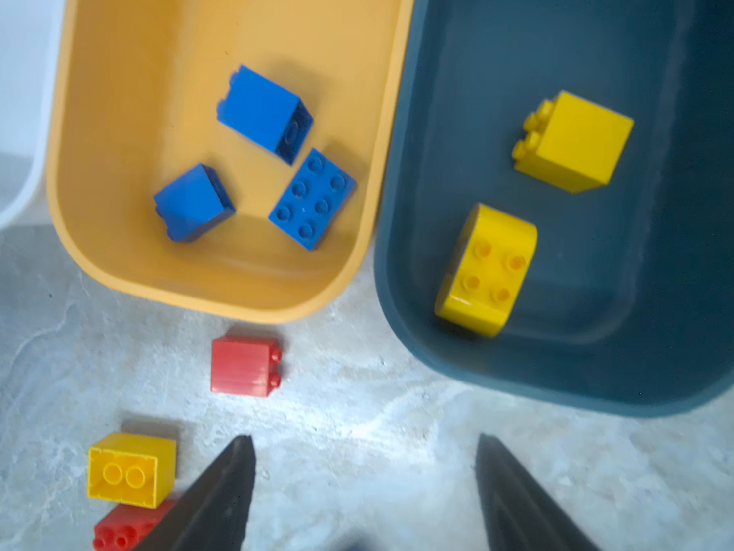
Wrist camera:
Query: As seen from the camera, a string stretched from the gripper to the yellow lego at 569,150 would run in which direction, right or left? Format: JSON
Result: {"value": "right"}
Query: Which of the yellow lego at 569,150 or the yellow brick at 131,471 survives longer if the picture is cropped downward from its top? Format: JSON
Result: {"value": "the yellow brick"}
Query: Reading the scene right to left like a line of text, which comes first, the yellow brick at 131,471 or the blue brick at 259,109? Format: JSON
Result: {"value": "the blue brick"}
Query: If you rotated this photo by 180 degrees, would the blue brick at 259,109 be the lower of the two, compared with the yellow brick at 131,471? Format: JSON
Result: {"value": "yes"}
Query: Is pulling the blue brick at 259,109 to the right in the photo a way to move it away from the yellow brick at 131,471? Format: JSON
Result: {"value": "yes"}
